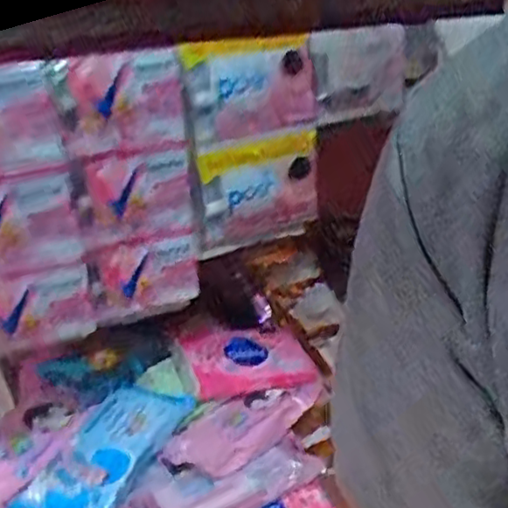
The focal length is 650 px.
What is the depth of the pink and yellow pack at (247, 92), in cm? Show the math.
Opposite edges: (187, 93), (314, 71)
Real size ≈ 12.3 cm
Apparent size = √((314 - 187)² + (93 - 71)²) = 129 px
Depth = focal length · real size / apparent size = 650 · 12.3 / 129 = 62.0 cm
